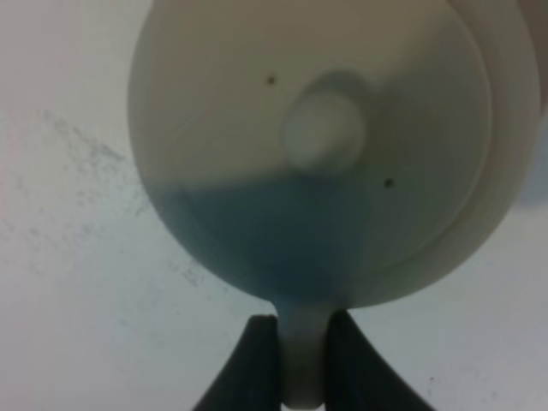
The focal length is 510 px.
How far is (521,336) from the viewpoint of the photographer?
18.0 cm

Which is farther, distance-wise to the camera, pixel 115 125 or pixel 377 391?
pixel 115 125

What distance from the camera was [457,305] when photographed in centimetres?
17.7

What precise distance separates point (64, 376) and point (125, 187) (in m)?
0.084

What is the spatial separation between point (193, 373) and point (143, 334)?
0.081 feet

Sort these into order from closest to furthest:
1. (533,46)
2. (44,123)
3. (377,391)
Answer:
(377,391), (533,46), (44,123)

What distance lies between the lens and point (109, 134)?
0.162m

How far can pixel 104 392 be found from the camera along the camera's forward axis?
0.202 m

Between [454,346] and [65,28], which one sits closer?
[65,28]

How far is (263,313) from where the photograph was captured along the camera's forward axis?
7.25 inches

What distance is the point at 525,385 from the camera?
0.614ft

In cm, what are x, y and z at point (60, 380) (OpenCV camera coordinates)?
(-8.2, 6.7, 20.2)

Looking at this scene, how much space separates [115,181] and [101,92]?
29 millimetres

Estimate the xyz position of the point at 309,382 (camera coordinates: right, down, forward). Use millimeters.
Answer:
(8, 35, 105)

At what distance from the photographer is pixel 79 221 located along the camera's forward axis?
17.5cm

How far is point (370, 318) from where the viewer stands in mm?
182

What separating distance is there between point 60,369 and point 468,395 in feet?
0.503
